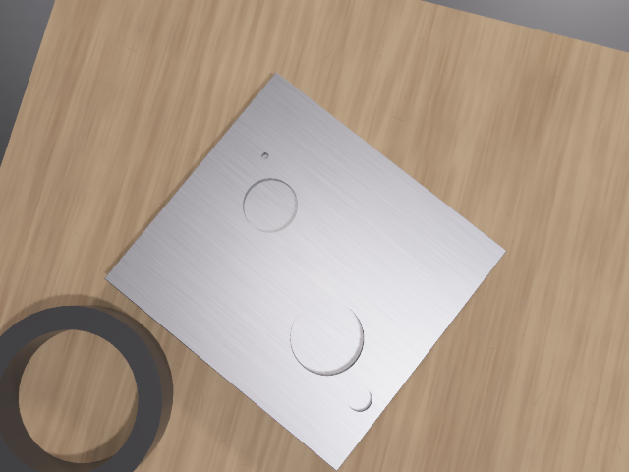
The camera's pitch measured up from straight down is 6 deg.
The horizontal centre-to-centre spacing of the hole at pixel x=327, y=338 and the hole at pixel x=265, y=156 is 11cm.
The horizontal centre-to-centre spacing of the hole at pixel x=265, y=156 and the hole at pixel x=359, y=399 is 14cm.
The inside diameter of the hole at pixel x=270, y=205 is 3cm.
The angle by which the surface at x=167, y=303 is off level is 0 deg.
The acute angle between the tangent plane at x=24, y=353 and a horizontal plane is 89 deg.
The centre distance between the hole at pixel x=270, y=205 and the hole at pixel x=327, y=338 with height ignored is 8cm.
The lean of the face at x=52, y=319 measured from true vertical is 90 deg.
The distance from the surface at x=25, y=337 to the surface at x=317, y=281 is 16cm.
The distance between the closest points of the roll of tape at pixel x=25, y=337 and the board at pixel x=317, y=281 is 1cm.
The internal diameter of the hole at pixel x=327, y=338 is 4cm.
